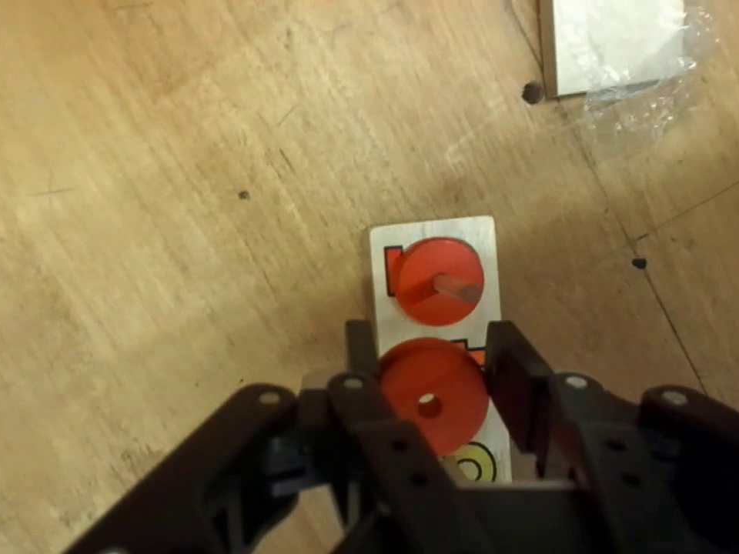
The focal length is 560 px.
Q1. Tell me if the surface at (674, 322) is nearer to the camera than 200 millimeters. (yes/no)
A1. no

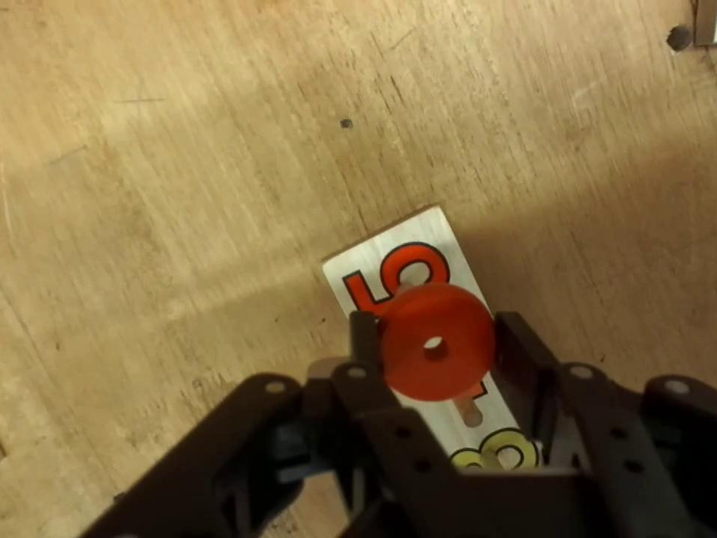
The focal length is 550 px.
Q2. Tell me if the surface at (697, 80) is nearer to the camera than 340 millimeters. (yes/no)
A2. yes

